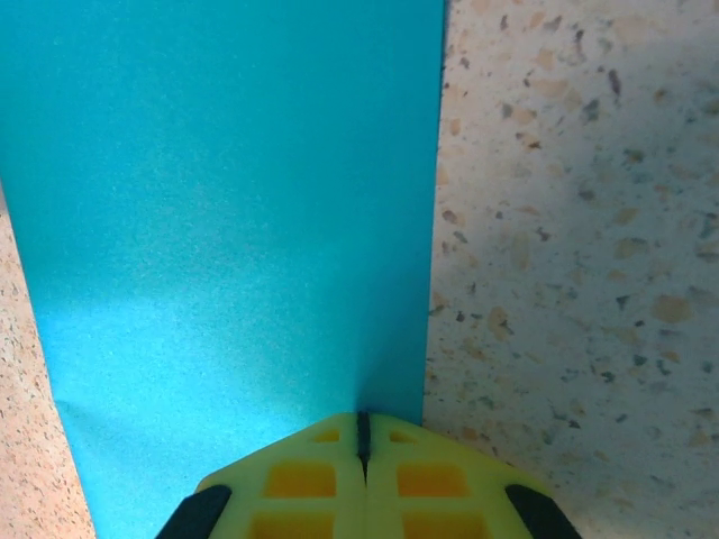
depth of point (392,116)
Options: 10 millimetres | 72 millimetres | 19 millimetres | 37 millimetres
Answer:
72 millimetres
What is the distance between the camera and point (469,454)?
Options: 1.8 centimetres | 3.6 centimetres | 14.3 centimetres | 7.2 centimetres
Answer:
7.2 centimetres
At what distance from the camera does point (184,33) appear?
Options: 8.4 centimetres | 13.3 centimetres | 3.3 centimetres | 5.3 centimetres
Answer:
8.4 centimetres
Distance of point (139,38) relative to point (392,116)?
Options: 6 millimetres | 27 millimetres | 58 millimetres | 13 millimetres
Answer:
58 millimetres
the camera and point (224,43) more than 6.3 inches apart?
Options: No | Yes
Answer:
No
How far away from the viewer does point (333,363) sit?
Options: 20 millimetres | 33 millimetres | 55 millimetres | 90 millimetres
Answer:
90 millimetres
